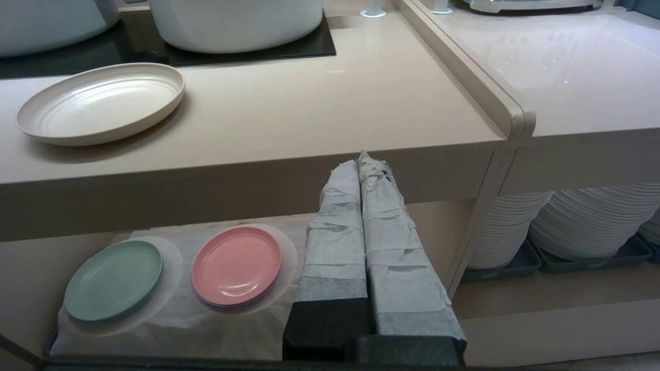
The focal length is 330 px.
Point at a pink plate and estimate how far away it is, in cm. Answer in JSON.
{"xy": [236, 265], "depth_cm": 73.0}
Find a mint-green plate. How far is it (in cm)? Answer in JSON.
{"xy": [114, 280], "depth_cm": 72.1}
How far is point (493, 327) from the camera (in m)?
0.755
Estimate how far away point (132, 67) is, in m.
0.493
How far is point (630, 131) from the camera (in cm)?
37.9
